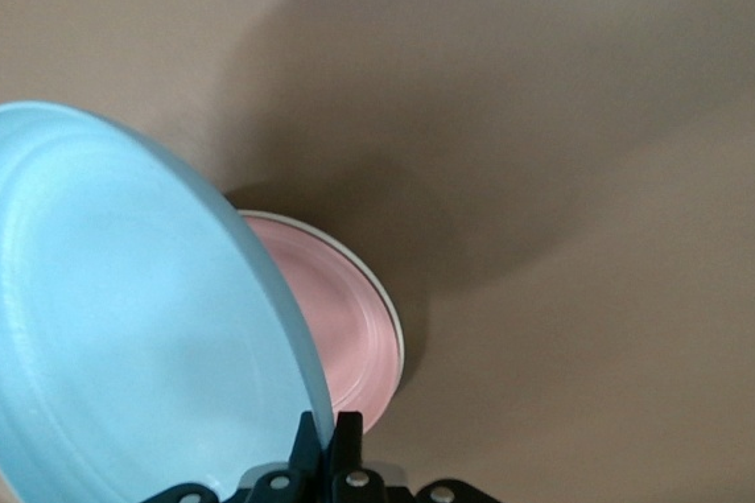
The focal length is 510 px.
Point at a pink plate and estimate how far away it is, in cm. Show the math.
Location: (346, 306)
Edge pixels: (299, 222), (386, 407)
Apparent span = √((386 - 299)² + (407 - 222)²) = 204 px
Physical span ≈ 13.5 cm
Depth = focal length × physical span / apparent span = 510 × 13.5 / 204 = 33.8 cm
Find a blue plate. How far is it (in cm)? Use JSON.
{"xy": [130, 350], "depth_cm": 19.7}
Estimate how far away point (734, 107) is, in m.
0.253
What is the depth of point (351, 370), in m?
0.337
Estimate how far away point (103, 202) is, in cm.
17.7
